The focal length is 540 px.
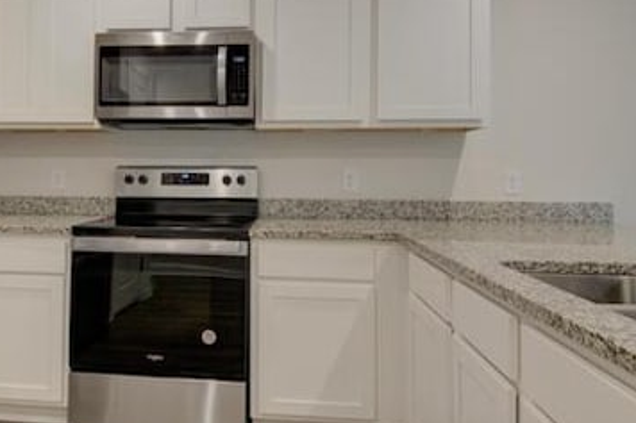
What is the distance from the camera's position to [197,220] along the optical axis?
107 inches

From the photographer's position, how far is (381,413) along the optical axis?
2.36 metres

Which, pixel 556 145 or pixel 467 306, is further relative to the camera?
pixel 556 145

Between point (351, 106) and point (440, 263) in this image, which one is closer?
point (440, 263)

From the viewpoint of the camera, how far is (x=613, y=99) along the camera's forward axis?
2995 mm

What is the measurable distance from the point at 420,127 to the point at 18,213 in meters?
2.18

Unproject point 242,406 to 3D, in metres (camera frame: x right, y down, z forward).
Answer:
(-0.33, 0.82, 2.30)

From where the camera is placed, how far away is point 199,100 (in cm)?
244

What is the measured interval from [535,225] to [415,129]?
78cm

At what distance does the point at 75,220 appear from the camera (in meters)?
2.50

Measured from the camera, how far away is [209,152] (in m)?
2.84

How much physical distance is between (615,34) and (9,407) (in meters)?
3.48

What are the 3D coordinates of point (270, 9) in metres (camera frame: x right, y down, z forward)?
(-0.23, -0.95, 2.52)

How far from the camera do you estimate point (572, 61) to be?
2.98 meters

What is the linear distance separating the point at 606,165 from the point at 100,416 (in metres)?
2.74

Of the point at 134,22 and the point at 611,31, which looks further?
the point at 611,31

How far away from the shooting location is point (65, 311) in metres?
2.28

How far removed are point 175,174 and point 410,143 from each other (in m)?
1.23

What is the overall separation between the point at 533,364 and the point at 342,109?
162cm

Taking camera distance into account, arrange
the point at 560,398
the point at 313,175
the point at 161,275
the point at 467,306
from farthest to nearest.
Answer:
the point at 313,175 > the point at 161,275 > the point at 467,306 > the point at 560,398

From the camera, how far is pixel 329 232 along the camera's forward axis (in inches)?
91.1

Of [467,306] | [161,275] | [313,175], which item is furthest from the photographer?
[313,175]

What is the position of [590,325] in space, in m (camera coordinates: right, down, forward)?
(0.44, 0.19, 0.98)
